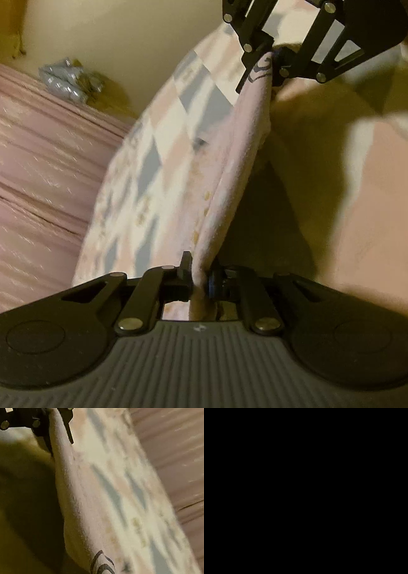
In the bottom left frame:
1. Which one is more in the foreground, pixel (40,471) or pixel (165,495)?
pixel (40,471)
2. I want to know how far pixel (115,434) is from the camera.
roughly 31.3 in
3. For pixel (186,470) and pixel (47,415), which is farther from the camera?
pixel (186,470)
